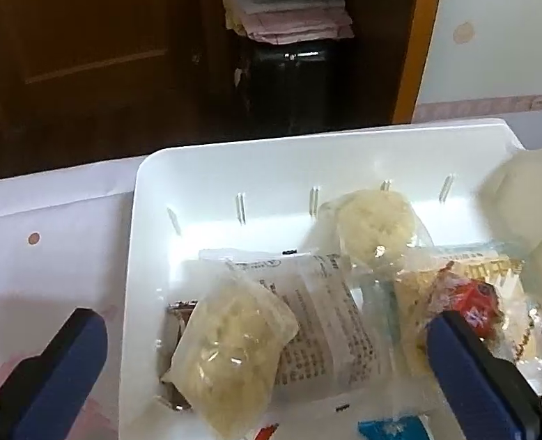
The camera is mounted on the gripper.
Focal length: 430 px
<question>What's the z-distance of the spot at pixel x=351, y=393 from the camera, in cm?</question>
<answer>roughly 24.8cm</answer>
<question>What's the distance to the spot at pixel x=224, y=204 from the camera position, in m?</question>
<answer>roughly 0.338m</answer>
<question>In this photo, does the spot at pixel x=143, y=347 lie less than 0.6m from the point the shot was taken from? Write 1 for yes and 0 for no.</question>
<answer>1</answer>
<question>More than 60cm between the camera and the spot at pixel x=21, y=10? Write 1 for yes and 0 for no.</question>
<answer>1</answer>
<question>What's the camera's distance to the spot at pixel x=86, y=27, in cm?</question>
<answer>roughly 120.2cm</answer>
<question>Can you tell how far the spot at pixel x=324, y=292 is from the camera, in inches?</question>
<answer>roughly 10.5in</answer>
